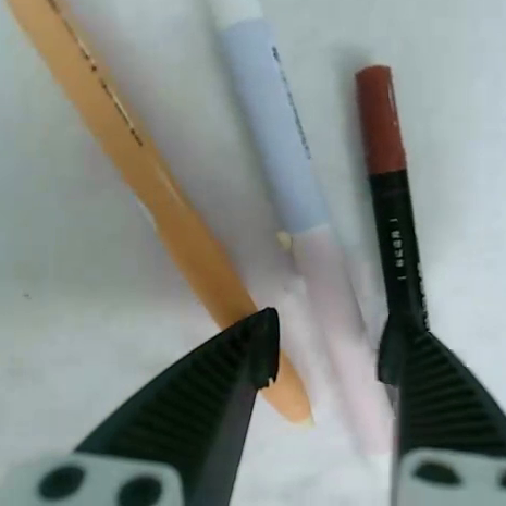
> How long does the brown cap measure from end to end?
about 2.6cm
